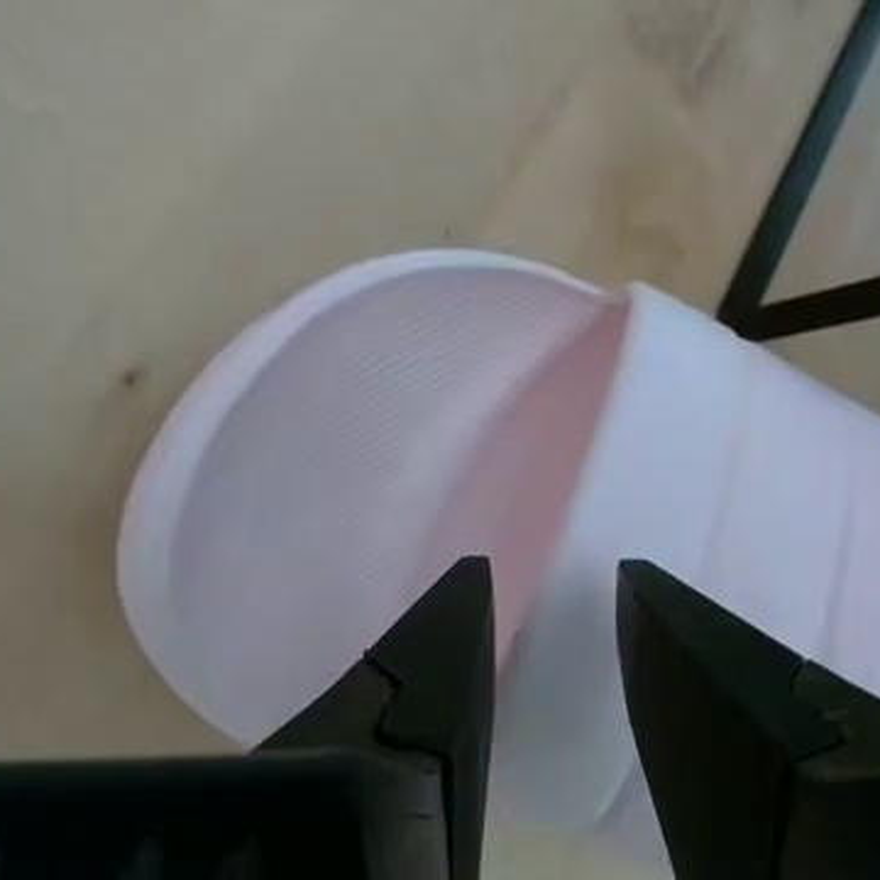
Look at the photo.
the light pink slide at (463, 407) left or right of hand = left
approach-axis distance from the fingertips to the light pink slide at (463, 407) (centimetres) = 3
